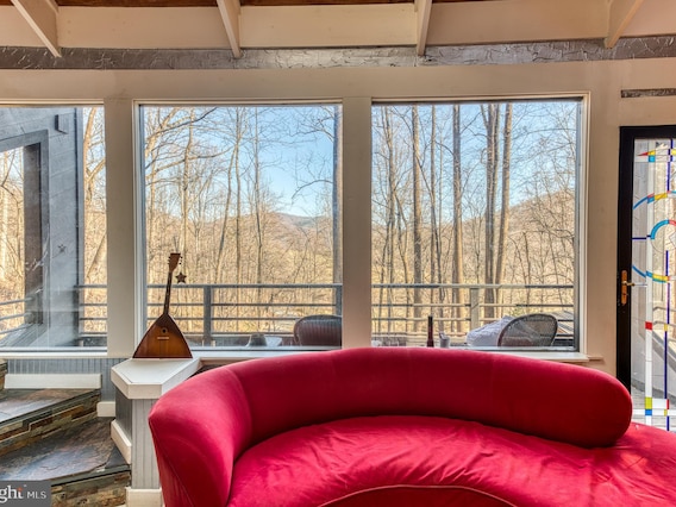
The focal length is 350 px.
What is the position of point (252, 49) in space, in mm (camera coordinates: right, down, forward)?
(-535, -1289, 2227)

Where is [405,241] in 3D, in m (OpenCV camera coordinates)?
(0.44, -0.08, 2.28)

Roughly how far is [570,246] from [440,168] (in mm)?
972

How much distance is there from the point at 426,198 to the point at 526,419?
53.1 inches

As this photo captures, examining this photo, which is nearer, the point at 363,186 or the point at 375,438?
the point at 375,438

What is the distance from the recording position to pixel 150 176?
2332 mm

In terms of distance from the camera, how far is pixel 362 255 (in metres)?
2.22

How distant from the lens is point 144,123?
7.61 ft

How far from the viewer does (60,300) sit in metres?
2.41

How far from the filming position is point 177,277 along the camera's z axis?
2.19m

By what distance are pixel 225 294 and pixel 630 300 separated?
101 inches

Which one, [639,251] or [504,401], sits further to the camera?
[639,251]

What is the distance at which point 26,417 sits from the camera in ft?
6.52

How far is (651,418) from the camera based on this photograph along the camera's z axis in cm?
212

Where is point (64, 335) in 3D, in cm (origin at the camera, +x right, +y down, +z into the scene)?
(-182, 54, 240)

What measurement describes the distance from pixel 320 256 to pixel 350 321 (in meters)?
0.47

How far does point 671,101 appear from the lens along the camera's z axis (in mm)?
2014

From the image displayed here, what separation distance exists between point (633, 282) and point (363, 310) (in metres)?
1.68

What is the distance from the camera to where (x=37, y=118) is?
7.81 ft

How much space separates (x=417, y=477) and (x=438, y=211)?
4.93ft

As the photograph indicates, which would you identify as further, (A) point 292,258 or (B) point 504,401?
(A) point 292,258
